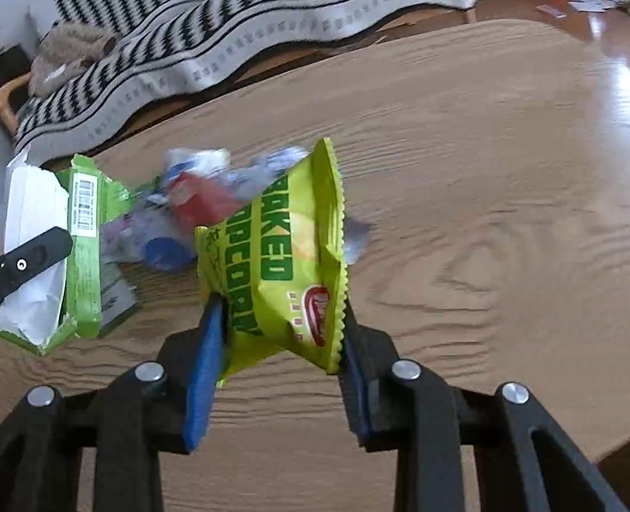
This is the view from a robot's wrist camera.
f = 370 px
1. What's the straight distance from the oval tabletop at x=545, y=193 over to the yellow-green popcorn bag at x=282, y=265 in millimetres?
Roughly 248 mm
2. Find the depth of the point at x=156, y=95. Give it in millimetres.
Roughly 918 mm
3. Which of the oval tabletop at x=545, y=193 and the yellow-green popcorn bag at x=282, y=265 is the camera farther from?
The oval tabletop
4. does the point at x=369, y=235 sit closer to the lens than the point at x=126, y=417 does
No
